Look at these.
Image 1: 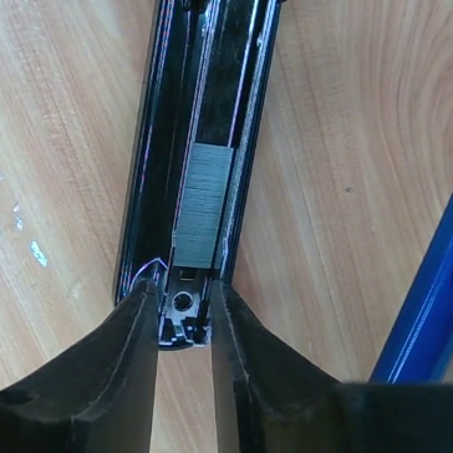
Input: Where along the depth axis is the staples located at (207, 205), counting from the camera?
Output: 15.3 centimeters
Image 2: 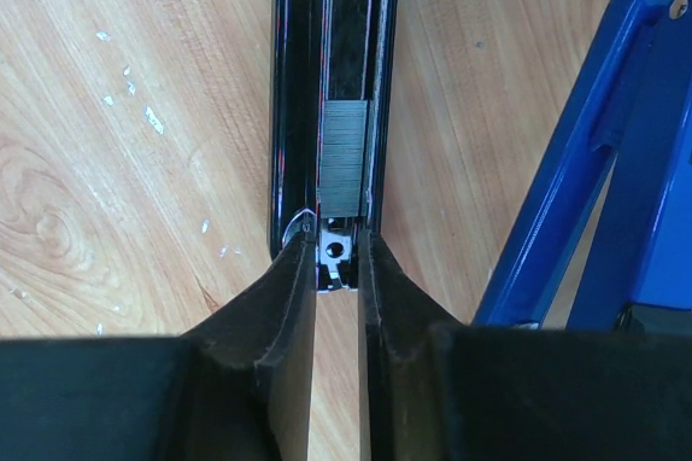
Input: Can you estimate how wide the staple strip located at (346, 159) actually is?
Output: 1.2 centimeters
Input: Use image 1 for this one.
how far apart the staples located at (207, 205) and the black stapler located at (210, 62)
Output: 3.9 centimeters
